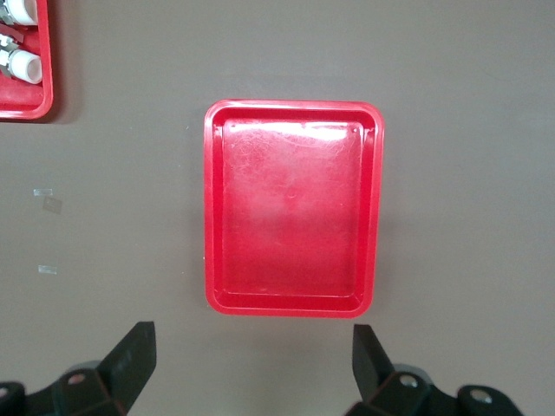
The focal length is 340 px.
- TCP correction for the tray at (x=293, y=166) (m): right: 0.04, up: 0.08
- approach-axis distance from the fingertips to the tray at (x=293, y=166) (m): 0.37
